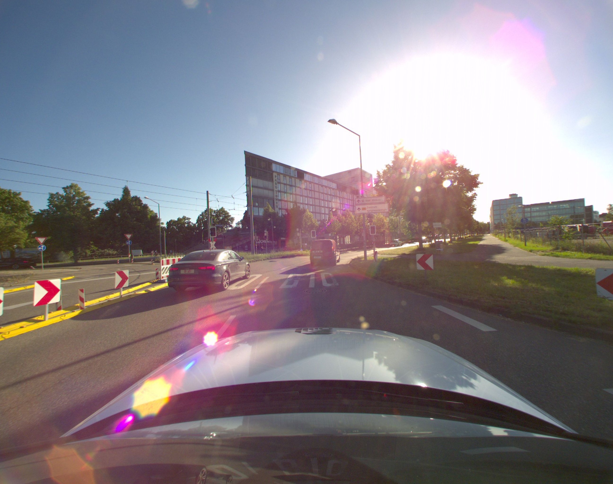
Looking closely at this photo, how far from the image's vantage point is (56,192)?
122ft

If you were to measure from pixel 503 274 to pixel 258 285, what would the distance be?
360 inches

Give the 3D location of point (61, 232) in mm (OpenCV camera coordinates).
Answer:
(-38802, -1302, 35740)

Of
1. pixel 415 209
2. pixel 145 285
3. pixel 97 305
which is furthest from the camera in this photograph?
pixel 415 209

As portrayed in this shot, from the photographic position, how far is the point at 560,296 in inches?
199

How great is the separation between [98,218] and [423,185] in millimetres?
47360

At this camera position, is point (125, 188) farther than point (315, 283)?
Yes

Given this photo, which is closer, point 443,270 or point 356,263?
point 443,270

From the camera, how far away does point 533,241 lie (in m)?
27.9

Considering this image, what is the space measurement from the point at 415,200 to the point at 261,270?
17.6 meters

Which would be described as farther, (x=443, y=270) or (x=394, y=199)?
(x=394, y=199)

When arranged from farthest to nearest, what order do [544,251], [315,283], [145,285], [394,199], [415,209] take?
[394,199], [415,209], [544,251], [145,285], [315,283]

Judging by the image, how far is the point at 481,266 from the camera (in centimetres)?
1130

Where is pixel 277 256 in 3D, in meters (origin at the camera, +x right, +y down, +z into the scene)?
(-3.43, 1.59, 23.53)

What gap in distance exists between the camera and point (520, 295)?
5183 millimetres

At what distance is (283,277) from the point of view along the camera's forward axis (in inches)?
413

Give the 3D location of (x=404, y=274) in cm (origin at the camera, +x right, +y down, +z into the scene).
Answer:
(351, 125, 865)

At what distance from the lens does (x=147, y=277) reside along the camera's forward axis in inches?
469

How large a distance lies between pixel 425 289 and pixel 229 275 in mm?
6505

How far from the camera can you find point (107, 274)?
13935 mm

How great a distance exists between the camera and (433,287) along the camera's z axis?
6.59m

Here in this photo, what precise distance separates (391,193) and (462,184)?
21.8 ft

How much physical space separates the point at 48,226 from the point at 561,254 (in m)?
58.3
